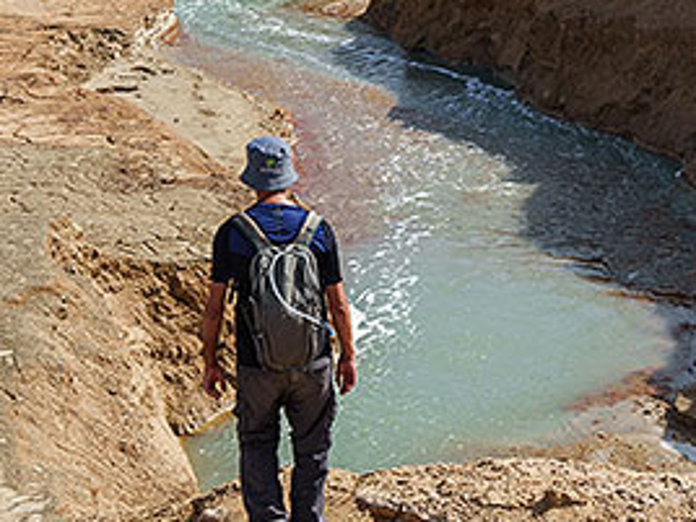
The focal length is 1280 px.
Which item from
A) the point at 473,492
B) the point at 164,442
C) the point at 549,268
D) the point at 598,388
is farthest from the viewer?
the point at 549,268

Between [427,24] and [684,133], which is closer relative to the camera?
[684,133]

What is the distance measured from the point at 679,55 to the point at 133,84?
8285mm

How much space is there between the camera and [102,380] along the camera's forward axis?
9142 millimetres

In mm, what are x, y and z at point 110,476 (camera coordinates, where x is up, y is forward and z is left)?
(-1346, 8265, 1470)

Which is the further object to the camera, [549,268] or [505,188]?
[505,188]

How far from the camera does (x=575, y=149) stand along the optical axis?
728 inches

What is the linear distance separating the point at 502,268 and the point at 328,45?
1372cm

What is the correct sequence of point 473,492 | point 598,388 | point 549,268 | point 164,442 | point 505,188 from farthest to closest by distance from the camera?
point 505,188
point 549,268
point 598,388
point 164,442
point 473,492

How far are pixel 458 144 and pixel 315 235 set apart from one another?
47.5ft

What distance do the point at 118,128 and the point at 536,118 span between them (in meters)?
7.17

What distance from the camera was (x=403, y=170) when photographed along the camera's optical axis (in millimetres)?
17827

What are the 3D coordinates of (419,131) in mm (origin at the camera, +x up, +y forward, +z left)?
(2026, 19911, -1121)

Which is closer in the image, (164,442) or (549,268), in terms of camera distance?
(164,442)

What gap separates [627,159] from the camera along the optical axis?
17813mm

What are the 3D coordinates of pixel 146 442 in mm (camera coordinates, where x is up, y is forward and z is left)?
(-1235, 8965, 1354)

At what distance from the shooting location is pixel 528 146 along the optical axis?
18.8 metres

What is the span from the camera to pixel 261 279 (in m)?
4.77

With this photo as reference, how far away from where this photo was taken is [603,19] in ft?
65.5

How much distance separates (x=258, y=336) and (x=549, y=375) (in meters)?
6.84

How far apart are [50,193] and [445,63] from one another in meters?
13.6

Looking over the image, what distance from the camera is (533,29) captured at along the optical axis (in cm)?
2222

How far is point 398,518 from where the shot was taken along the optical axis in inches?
184
